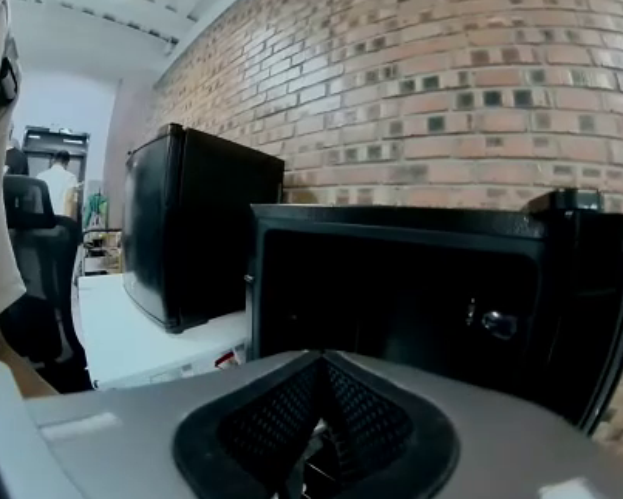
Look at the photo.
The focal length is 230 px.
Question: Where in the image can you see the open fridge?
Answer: (416, 300)

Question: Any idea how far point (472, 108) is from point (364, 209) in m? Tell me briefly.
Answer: approx 0.453 meters

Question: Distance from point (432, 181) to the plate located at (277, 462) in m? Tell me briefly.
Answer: This photo doesn't show any plate.

